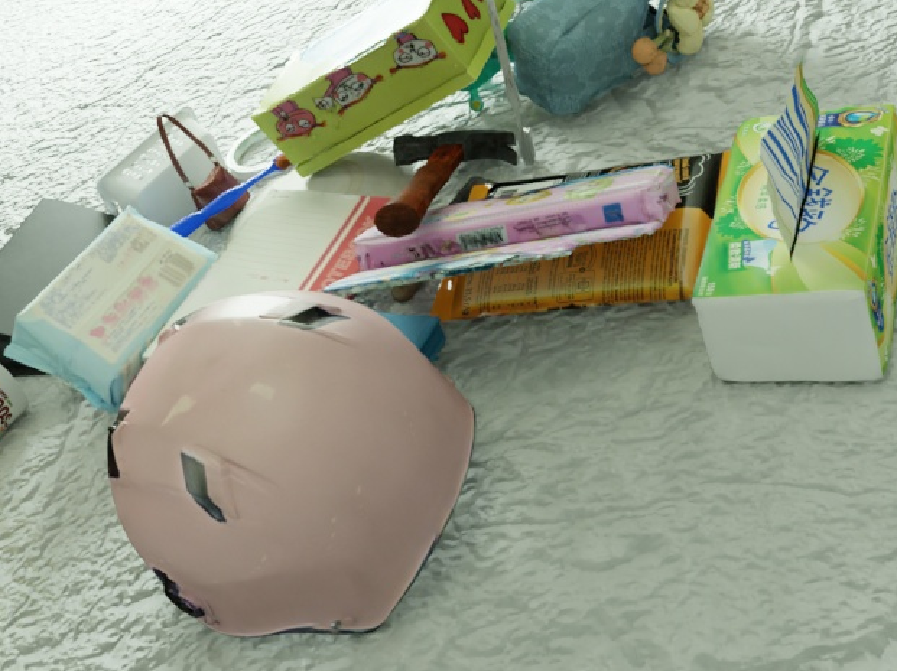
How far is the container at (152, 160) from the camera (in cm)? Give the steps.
Edges: (111, 212), (208, 131)
Real span across the line of sight ≈ 12.3 cm
Span in the image = √((208 − 111)² + (212 − 131)²) = 126 px
Focal length ≈ 1330 px
Depth = focal length × real span / span in the image = 1330 × 12.3 / 126 = 129.8 cm
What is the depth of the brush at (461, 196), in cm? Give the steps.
Edges: (483, 179), (397, 302)
Real span across the line of sight ≈ 12.3 cm
Span in the image = √((483 − 397)² + (302 − 179)²) = 150 px
Depth = focal length × real span / span in the image = 1330 × 12.3 / 150 = 109.1 cm
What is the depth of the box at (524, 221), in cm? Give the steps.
Edges: (357, 255), (679, 197)
Real span across the line of sight ≈ 22.9 cm
Span in the image = √((679 − 357)² + (255 − 197)²) = 327 px
Depth = focal length × real span / span in the image = 1330 × 22.9 / 327 = 93.1 cm
